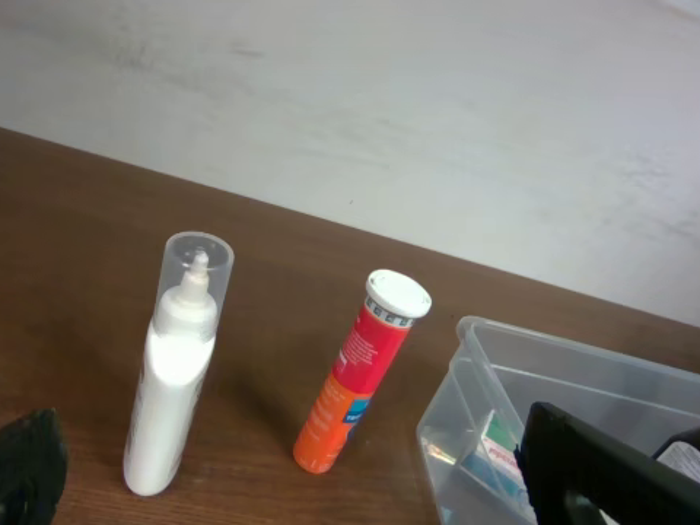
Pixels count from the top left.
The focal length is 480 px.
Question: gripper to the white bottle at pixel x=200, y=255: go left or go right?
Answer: I'd say left.

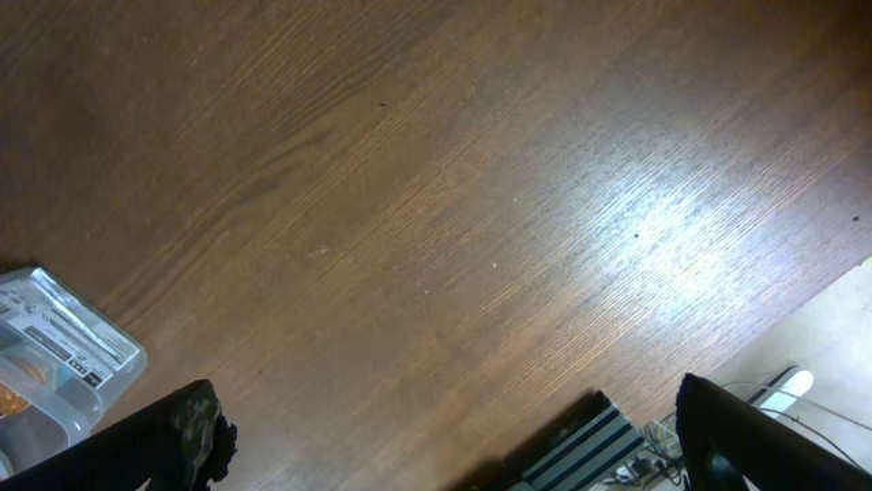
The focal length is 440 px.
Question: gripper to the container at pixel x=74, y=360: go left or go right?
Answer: I'd say left.

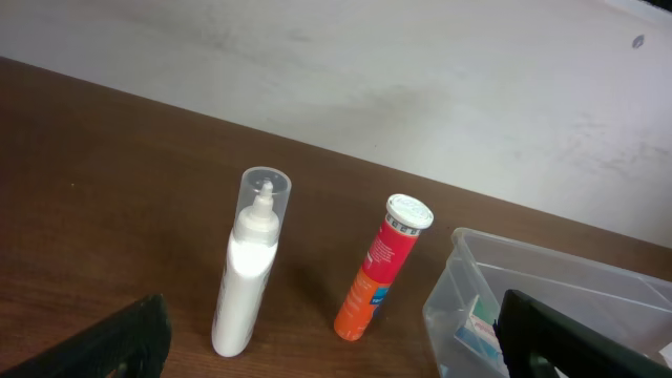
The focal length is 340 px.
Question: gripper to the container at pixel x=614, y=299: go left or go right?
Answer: I'd say right.

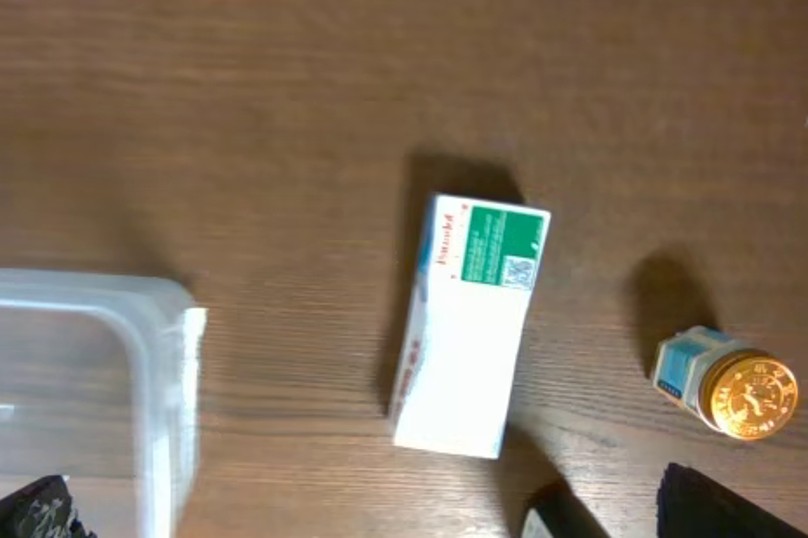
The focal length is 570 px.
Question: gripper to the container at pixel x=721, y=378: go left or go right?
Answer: I'd say right.

